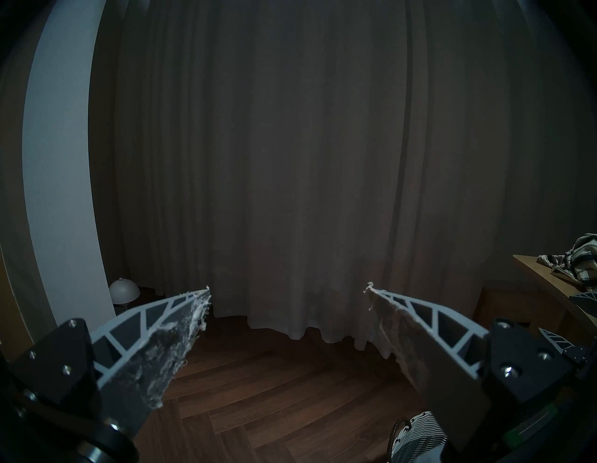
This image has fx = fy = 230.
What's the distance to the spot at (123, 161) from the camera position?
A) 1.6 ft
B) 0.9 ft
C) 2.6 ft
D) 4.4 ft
D
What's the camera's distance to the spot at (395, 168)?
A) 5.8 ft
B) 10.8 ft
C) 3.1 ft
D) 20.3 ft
C
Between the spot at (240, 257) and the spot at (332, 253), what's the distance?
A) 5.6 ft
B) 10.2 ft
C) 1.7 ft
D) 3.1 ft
C
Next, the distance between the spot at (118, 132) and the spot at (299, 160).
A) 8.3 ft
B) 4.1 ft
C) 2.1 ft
B
